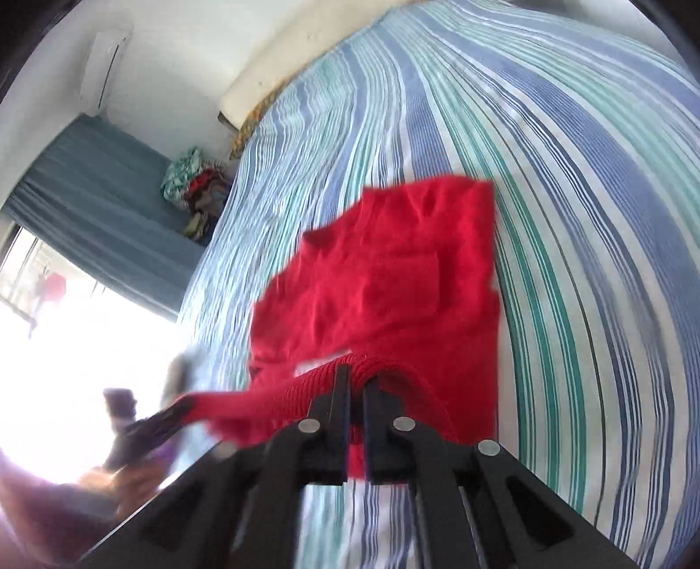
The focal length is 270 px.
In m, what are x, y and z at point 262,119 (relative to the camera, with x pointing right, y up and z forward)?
(-0.518, 0.986, 1.349)

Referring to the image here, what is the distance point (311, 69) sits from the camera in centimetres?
109.0

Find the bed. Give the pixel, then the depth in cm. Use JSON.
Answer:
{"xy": [571, 183], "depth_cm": 17.1}

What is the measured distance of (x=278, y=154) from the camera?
1.147 meters

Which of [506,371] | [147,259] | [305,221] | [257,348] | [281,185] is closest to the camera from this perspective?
[506,371]

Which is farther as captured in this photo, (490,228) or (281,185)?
(281,185)

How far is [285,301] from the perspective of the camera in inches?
15.90

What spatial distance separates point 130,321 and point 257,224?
1.659m

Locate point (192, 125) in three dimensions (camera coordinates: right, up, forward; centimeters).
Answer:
(-125.9, 129.8, 164.9)

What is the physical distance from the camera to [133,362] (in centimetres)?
153.8

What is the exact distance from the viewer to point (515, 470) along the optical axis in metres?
0.048

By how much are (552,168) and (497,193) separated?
67 mm

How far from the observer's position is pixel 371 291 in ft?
0.859

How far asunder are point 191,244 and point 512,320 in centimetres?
218.9

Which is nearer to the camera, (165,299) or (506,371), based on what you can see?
(506,371)

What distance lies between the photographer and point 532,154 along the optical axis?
0.211 m

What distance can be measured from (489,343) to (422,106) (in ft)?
1.468

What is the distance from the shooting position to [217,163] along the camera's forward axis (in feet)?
6.506
